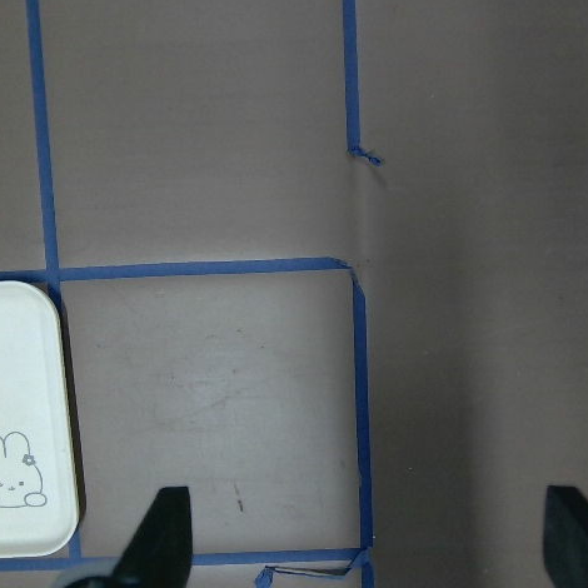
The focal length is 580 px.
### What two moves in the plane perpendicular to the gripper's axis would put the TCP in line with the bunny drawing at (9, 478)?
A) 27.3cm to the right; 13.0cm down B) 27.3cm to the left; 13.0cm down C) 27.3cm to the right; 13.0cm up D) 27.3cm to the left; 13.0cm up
B) 27.3cm to the left; 13.0cm down

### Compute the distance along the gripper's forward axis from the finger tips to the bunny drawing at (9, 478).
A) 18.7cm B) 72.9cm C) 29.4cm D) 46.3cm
C) 29.4cm

